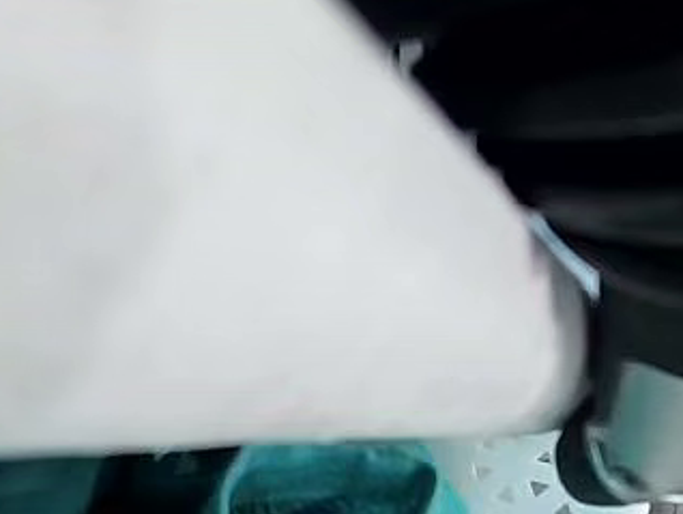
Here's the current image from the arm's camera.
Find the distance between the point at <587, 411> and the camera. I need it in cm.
about 13.9 cm
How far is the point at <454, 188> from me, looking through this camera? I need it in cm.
about 7.3 cm
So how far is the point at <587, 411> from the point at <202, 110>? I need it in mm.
about 109 mm
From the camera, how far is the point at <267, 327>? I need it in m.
about 0.074 m
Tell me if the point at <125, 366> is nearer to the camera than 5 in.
yes
